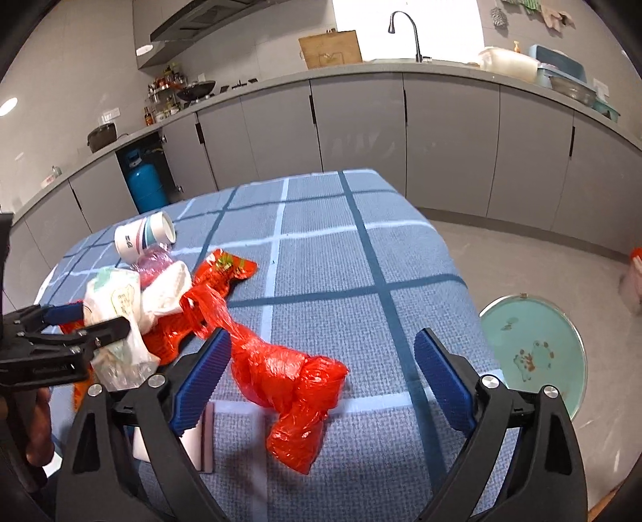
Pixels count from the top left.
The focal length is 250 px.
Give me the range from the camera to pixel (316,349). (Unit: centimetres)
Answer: About 18.2 centimetres
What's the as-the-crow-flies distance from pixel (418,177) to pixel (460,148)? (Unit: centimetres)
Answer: About 25.4 centimetres
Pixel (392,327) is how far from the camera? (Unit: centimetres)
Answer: About 18.6 centimetres
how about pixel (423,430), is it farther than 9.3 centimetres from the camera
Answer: Yes
